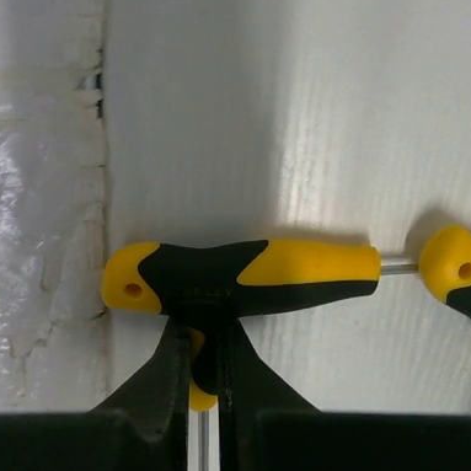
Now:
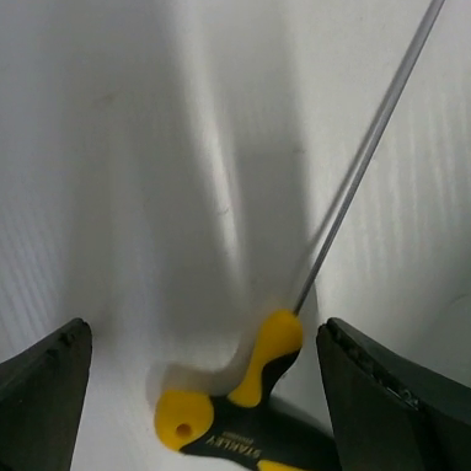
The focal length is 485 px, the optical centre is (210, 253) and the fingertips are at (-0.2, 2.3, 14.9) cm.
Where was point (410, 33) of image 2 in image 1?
out of view
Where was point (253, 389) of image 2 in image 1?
out of view
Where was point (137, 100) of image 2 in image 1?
out of view
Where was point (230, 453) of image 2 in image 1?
out of view
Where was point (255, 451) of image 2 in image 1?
out of view
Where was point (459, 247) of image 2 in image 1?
out of view
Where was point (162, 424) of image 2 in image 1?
[443, 258]
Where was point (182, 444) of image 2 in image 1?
[456, 286]
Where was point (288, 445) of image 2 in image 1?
out of view
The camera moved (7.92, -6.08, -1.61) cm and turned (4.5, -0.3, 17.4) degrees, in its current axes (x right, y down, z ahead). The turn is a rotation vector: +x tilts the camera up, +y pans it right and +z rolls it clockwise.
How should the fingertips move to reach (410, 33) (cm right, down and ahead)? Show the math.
In image 1: out of view, so can't triangulate
Estimated depth ≈ 13.3 cm
Right of the camera = (x - centre x) * depth / focal length = (410 - 210) * 13.3 / 485 = 5.5 cm
Down from the camera = (y - centre y) * depth / focal length = (33 - 253) * 13.3 / 485 = -6.0 cm
From the fingertips = (right, down, depth) - fingertips = (5.5, -6.0, 13.3) - (-0.2, 2.3, 14.9) = (5.7, -8.3, -1.6) cm
Between the fingers? no
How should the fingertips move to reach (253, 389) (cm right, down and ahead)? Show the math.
In image 1: out of view, so can't triangulate
Estimated depth ≈ 15.0 cm
Right of the camera = (x - centre x) * depth / focal length = (253 - 210) * 15.0 / 485 = 1.3 cm
Down from the camera = (y - centre y) * depth / focal length = (389 - 253) * 15.0 / 485 = 4.2 cm
From the fingertips = (right, down, depth) - fingertips = (1.3, 4.2, 15.0) - (-0.2, 2.3, 14.9) = (1.5, 1.9, 0.1) cm
Between the fingers? maybe
